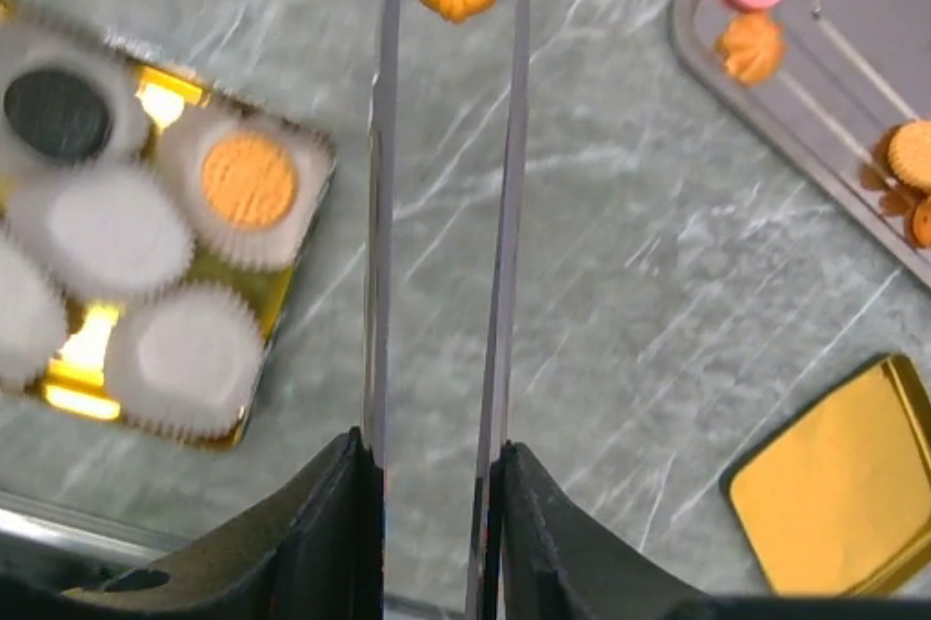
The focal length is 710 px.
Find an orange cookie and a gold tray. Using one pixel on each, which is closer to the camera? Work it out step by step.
Orange cookie: pixel (246, 171), depth ≈ 36.6 cm
Gold tray: pixel (850, 500), depth ≈ 53.7 cm
Compare the depths: 36.6 < 53.7
Closer: orange cookie
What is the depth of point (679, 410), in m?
0.48
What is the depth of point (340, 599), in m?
0.12
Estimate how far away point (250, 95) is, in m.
0.38
